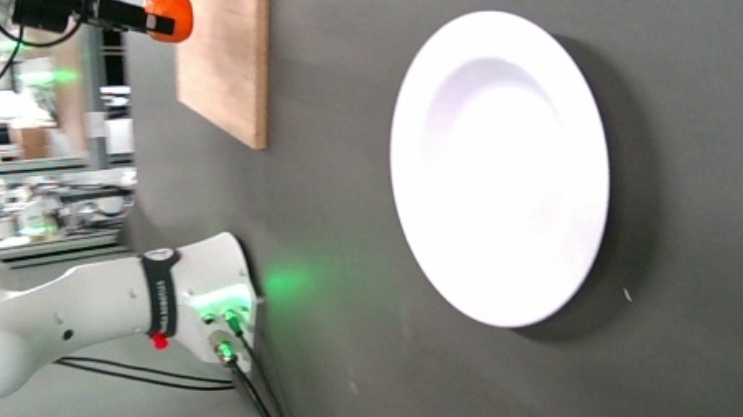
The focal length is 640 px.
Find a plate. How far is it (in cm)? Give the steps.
Location: (501, 192)
Opposite edges: (500, 12), (500, 327)
Apparent size = 327 - 12 = 315 px
True size ≈ 21.2 cm
Distance from the camera = focal length × true size / apparent size = 640 × 21.2 / 315 = 43.1 cm
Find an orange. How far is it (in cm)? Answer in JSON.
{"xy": [183, 17], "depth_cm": 85.4}
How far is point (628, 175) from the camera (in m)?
0.39
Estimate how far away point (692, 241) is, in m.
0.36
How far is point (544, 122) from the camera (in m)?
0.42
